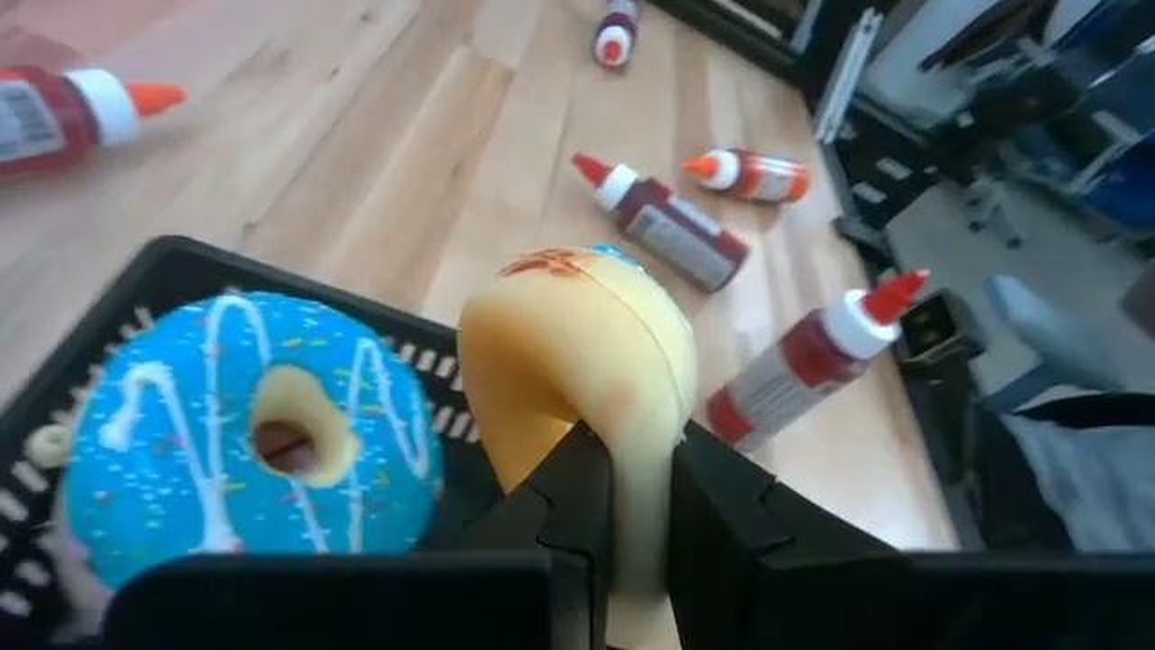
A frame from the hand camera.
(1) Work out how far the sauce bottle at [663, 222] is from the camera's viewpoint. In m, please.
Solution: 0.350
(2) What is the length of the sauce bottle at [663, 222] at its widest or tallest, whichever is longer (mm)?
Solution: 122
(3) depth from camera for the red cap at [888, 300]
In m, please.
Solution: 0.233
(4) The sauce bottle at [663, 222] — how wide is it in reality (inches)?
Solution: 1.4
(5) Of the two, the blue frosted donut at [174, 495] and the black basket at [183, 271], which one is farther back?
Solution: black basket
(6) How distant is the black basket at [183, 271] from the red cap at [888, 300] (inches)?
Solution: 9.8
